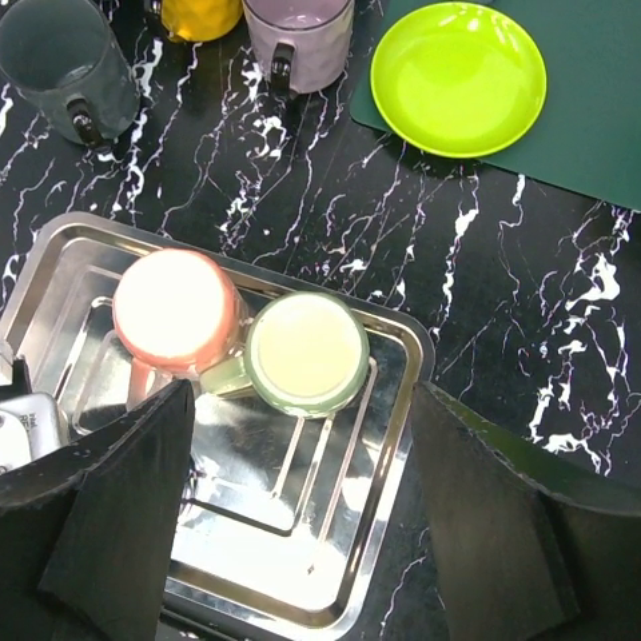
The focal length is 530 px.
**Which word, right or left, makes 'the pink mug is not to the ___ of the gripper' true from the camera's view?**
right

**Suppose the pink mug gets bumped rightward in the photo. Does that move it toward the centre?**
yes

